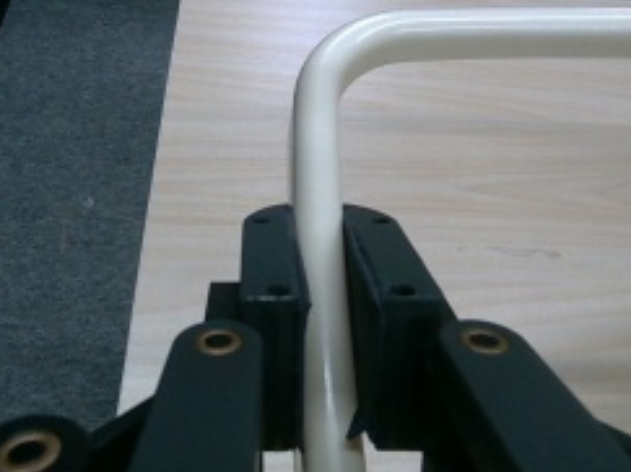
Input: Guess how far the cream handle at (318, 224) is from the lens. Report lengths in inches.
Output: 3.9 inches
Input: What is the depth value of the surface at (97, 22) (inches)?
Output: 47.7 inches
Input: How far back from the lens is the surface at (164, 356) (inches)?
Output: 9.4 inches
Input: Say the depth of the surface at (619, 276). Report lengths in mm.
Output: 288 millimeters
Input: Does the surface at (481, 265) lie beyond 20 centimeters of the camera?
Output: Yes
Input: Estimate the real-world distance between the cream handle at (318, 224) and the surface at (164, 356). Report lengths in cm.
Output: 16.3 centimeters
